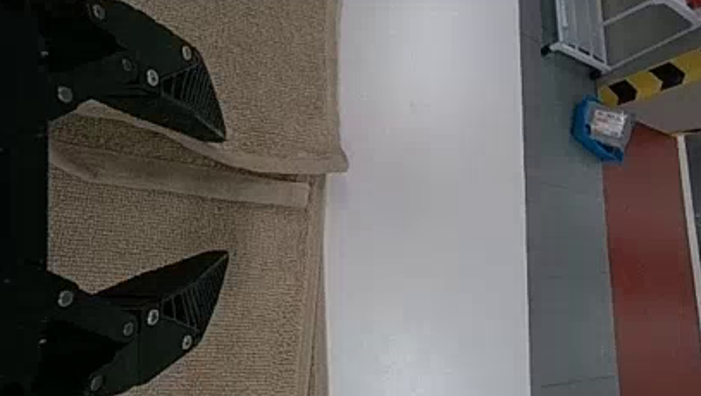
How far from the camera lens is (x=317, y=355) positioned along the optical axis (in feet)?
0.75

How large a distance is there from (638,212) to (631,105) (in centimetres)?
56.2

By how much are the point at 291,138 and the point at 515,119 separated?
232 mm

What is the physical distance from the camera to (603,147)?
68.56 inches

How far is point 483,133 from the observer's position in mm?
335

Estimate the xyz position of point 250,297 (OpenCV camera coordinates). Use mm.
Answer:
(-58, 57, 217)

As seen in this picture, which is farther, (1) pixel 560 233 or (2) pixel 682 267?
(2) pixel 682 267

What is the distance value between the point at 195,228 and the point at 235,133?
2.38 inches

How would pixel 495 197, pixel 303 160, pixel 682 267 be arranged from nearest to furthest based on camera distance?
pixel 303 160 → pixel 495 197 → pixel 682 267

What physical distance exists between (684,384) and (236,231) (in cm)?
263.6

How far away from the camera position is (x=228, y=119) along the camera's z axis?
8.91 inches

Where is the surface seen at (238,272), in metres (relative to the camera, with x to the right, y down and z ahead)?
(-0.064, 0.043, 0.216)

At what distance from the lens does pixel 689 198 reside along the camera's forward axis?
223.1cm

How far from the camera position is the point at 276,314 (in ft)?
0.73

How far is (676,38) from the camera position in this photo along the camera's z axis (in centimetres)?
158.7

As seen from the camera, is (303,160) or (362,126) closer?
(303,160)

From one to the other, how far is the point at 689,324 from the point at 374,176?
8.647ft

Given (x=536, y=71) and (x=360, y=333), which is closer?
(x=360, y=333)

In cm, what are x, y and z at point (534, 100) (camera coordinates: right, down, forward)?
(83.2, -44.0, 165.5)

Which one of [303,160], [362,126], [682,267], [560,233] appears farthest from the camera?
[682,267]

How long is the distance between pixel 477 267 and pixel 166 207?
235 mm

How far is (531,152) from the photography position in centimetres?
159.4

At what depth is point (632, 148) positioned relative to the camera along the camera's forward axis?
199.8 centimetres
